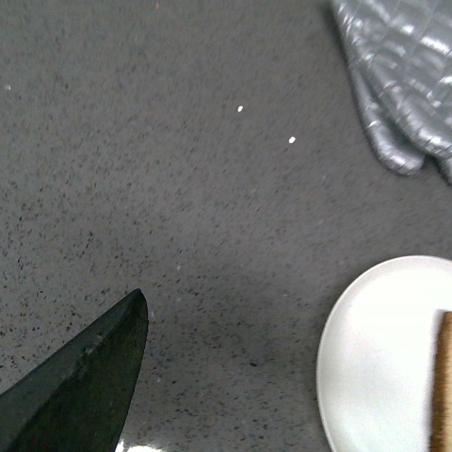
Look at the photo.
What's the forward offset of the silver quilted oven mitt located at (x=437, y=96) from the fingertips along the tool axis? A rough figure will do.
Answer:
roughly 0.29 m
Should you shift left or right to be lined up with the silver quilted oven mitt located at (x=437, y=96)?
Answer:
right
